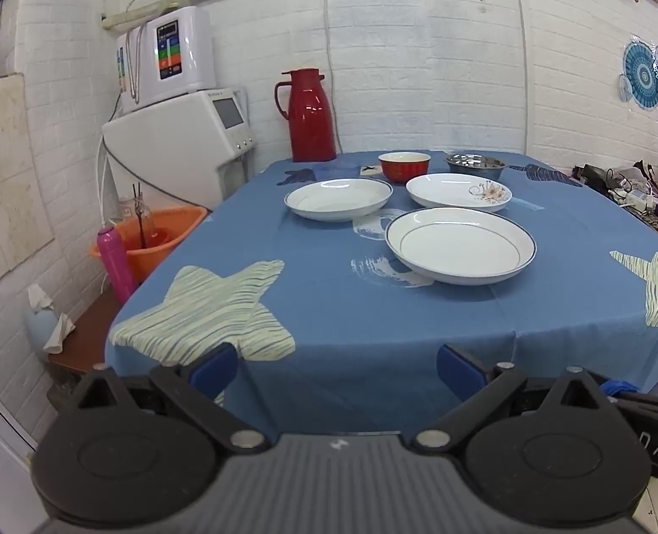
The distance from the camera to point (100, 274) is 35 in.
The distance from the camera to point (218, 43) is 33 in.
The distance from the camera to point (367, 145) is 39 in.
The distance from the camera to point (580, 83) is 30 in.
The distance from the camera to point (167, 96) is 29 in.
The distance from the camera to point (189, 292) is 14 in.
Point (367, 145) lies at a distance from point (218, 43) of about 25 in.
